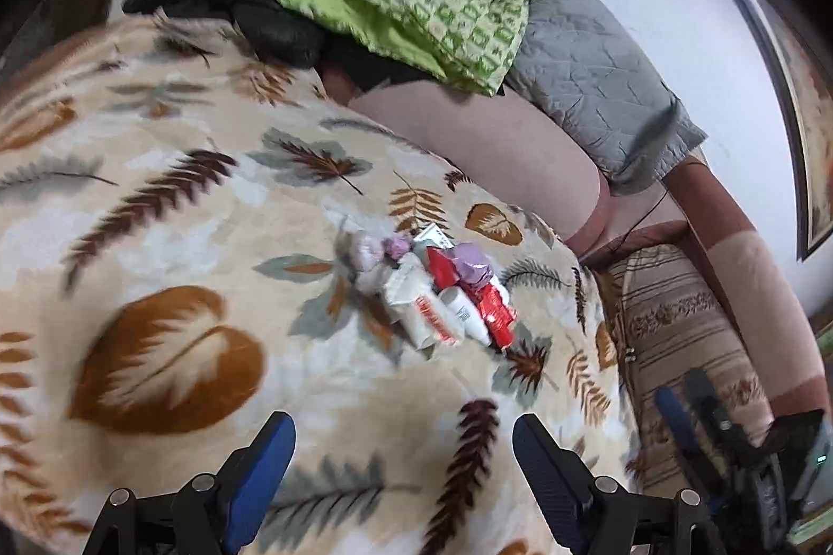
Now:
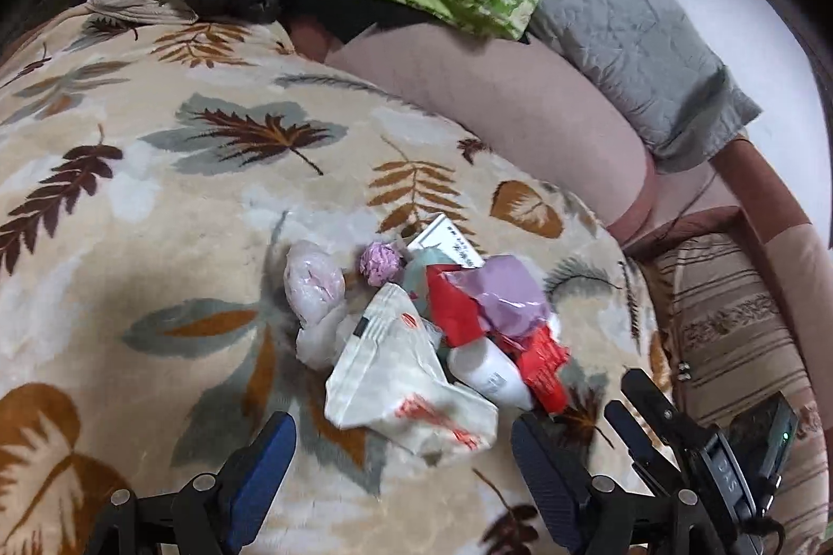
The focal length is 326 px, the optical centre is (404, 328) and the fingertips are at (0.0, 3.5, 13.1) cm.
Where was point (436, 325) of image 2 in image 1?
[431, 273]
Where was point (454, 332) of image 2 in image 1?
[440, 278]
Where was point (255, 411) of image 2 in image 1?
[334, 312]
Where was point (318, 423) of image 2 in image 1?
[367, 323]
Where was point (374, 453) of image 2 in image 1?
[397, 345]
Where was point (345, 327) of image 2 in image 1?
[387, 271]
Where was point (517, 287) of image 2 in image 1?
[475, 257]
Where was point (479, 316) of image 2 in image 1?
[453, 271]
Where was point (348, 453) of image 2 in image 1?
[382, 342]
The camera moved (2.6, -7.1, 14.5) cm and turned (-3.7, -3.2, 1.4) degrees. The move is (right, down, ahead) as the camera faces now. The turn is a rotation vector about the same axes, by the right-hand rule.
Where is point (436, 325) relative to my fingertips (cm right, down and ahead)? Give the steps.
Same point in image 1: (431, 273)
Lens distortion: small
With the camera's turn undone = (431, 273) rotated by (3.7, 3.2, -1.4) degrees = (448, 250)
Parallax in y = 250 − 325 = -75 px
Pixels from centre = 250 − 328 = -78 px
Depth = (focal length × move down − pixels from centre × move ahead) ÷ parallax = (326 × (-7.1) − (-78) × 14.5) ÷ (-75) = (-2314.6 − (-1131)) ÷ (-75) = -1183.6 ÷ (-75) = 15.8 cm
Right of the camera = (x − centre x) × depth ÷ focal length = (436 − 404) × 15.8 ÷ 326 = 1.6 cm
Down from the camera = (y − centre y) × depth ÷ focal length = (325 − 328) × 15.8 ÷ 326 = -0.1 cm
From the fingertips = (right, down, depth) − fingertips = (1.6, -0.1, 15.8) − (0.0, 3.5, 13.1) = (1.6, -3.6, 2.7) cm
Is that point where the fingertips would close? no
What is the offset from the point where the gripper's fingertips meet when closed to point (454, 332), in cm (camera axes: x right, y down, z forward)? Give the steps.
Same point in image 1: (440, 278)
Lens distortion: small
With the camera's turn undone = (440, 278) rotated by (3.7, 3.2, -1.4) degrees = (458, 255)
Parallax in y = 255 − 332 = -77 px
Pixels from centre = 255 − 328 = -73 px
Depth = (focal length × move down − pixels from centre × move ahead) ÷ parallax = (326 × (-7.1) − (-73) × 14.5) ÷ (-77) = (-2314.6 − (-1058.5)) ÷ (-77) = -1256.1 ÷ (-77) = 16.3 cm
Right of the camera = (x − centre x) × depth ÷ focal length = (454 − 404) × 16.3 ÷ 326 = 2.5 cm
Down from the camera = (y − centre y) × depth ÷ focal length = (332 − 328) × 16.3 ÷ 326 = 0.2 cm
From the fingertips = (right, down, depth) − fingertips = (2.5, 0.2, 16.3) − (0.0, 3.5, 13.1) = (2.5, -3.3, 3.2) cm
Is that point where the fingertips would close? no
